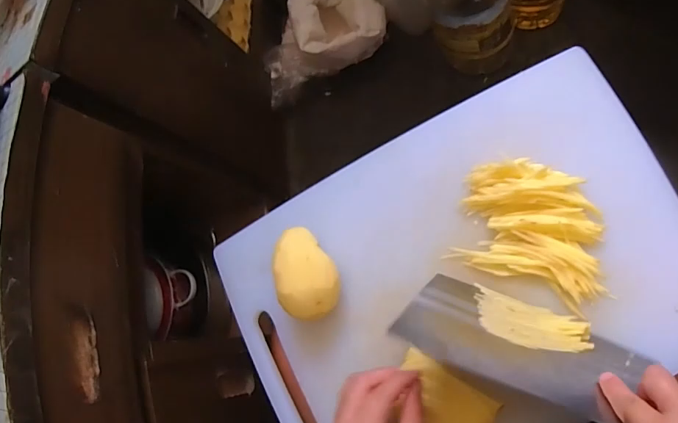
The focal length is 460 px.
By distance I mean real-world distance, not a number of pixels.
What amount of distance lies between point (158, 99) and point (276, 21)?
1.879 feet

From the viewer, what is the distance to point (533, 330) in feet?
1.008

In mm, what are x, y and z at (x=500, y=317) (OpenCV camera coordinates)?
(121, 81, 320)

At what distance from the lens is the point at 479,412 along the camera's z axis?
345 mm

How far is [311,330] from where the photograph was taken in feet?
1.401

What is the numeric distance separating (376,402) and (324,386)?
99mm

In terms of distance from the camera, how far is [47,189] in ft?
1.289

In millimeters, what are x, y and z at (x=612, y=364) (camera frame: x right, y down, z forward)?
(203, 117, 283)

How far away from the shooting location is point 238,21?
97.9 cm

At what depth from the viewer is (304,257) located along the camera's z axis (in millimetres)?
400

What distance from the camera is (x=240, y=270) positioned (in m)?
0.480

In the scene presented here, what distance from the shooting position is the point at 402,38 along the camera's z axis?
2.992 feet

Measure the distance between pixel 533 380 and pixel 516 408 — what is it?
107mm

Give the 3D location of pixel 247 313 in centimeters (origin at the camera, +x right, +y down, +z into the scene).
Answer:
(-9.9, 10.5, 46.7)

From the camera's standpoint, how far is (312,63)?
2.920ft
